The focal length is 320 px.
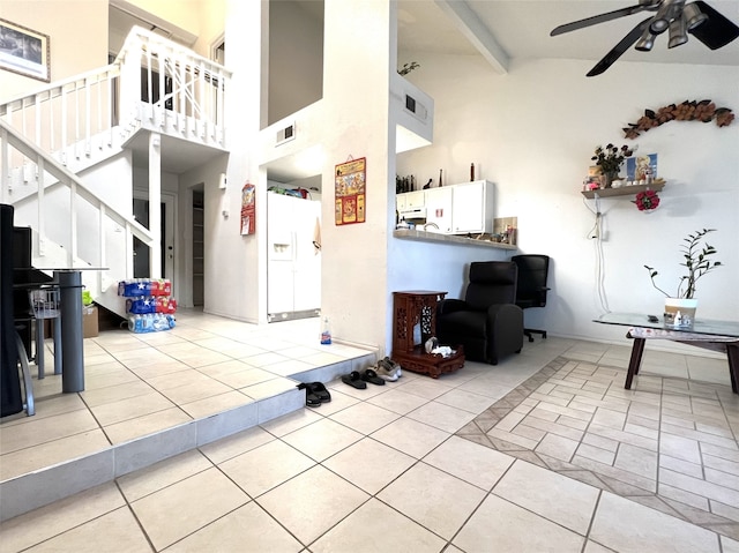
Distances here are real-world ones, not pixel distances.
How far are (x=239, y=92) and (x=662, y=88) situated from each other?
5.49m

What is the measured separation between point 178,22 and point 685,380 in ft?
30.3

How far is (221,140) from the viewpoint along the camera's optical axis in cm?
480

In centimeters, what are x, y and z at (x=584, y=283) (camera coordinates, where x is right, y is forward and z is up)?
(295, 441, -9)

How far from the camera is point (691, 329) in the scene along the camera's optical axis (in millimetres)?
2344

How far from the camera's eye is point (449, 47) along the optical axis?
5496 mm

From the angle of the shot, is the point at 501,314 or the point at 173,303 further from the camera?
the point at 173,303

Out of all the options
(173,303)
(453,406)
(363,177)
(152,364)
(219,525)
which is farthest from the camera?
(173,303)

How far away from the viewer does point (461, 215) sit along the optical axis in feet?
17.3

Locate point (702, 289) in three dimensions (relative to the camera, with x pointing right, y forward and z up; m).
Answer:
(3.75, 3.63, -0.14)

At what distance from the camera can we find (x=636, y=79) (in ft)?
13.0

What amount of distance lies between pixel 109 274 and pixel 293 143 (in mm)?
2838

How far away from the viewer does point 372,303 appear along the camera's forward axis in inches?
120

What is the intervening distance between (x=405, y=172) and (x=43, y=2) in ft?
20.0

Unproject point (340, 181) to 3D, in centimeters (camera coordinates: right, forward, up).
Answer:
(-30, 333, 98)

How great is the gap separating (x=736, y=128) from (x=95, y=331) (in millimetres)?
7244

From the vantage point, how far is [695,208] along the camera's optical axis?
364cm

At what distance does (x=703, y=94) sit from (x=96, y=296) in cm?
727

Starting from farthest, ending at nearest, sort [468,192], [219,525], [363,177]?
[468,192]
[363,177]
[219,525]

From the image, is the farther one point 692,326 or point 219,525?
point 692,326

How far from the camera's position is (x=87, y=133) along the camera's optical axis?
13.9 ft

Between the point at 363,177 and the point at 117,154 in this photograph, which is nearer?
the point at 363,177

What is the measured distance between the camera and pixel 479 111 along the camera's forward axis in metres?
5.36
